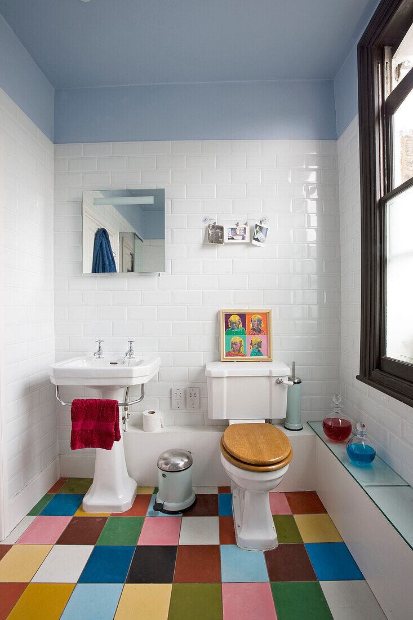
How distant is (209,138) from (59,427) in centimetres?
227

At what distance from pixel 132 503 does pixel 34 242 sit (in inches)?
67.2

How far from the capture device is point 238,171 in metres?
2.29

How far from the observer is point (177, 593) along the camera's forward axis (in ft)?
4.53

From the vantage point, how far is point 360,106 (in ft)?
6.00

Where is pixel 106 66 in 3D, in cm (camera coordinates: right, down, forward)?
(-64, -156, 214)

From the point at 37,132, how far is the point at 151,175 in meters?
0.74

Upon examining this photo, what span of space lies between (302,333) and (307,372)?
0.27 meters

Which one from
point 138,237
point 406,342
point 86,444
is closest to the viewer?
point 406,342

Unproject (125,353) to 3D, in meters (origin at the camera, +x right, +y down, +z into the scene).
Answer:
(-0.55, 0.30, 2.25)

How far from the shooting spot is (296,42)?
6.48 ft

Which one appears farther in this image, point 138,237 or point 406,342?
point 138,237

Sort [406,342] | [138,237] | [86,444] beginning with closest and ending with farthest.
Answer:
[406,342], [86,444], [138,237]

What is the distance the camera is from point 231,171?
7.51ft

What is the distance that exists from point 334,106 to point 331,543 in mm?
2651

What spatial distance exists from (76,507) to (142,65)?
2.77 meters

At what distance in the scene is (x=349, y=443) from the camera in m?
1.75

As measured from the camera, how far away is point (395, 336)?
1.70m

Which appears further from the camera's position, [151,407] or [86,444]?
[151,407]

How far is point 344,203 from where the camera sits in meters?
2.21

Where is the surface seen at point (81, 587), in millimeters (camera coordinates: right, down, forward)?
(-532, 1180, 1414)

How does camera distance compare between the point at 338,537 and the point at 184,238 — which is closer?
the point at 338,537

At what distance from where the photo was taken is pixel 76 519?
1866mm
